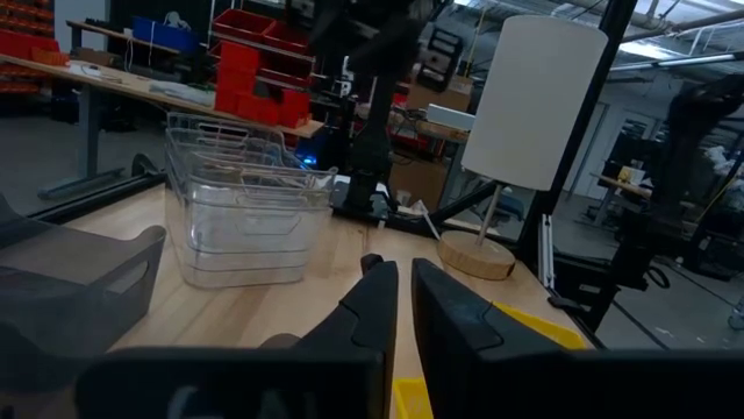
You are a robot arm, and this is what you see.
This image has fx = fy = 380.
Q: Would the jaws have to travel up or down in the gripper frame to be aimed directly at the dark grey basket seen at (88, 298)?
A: Down.
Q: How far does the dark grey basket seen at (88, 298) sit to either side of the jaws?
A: Left by 220 mm.
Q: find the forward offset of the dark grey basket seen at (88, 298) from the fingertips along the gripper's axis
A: 137 mm.
